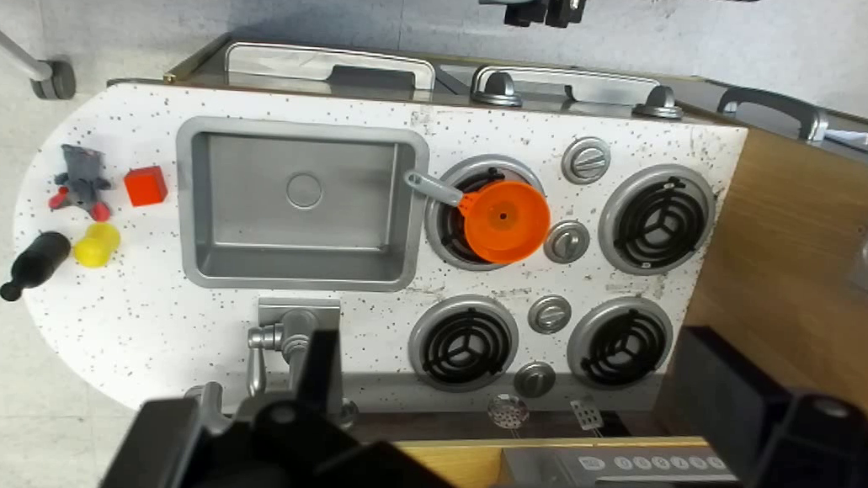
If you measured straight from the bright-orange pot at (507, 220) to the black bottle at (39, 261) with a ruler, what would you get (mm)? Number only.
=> 460
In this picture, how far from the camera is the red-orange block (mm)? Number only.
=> 583
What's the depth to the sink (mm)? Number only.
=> 681
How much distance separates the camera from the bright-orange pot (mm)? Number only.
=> 645
